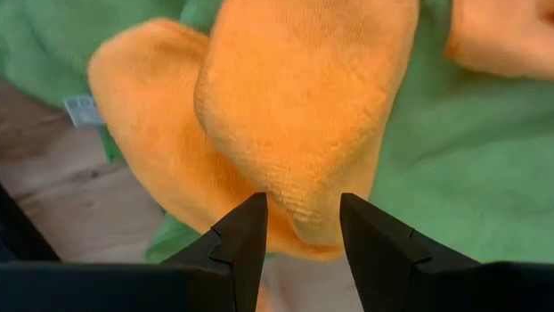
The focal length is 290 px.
Pixel x=505, y=221 or the folded orange towel located at x=297, y=93: which one is farther away from the camera?
The more distant is pixel x=505, y=221.

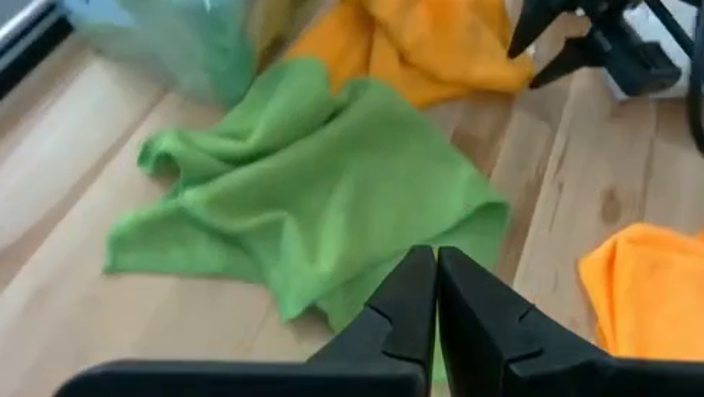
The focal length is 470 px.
Pixel x=413, y=274 or the green towel located at x=307, y=192: which one is farther away from the camera?
The more distant is the green towel located at x=307, y=192.

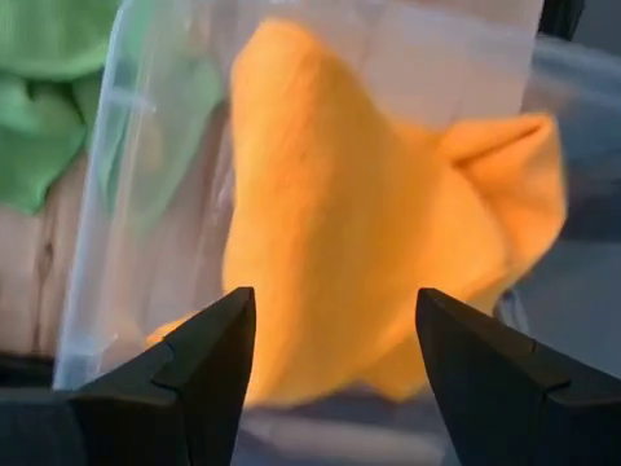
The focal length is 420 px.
Pixel x=111, y=202 or pixel x=525, y=342: which one is farther away from the camera?
The more distant is pixel x=111, y=202.

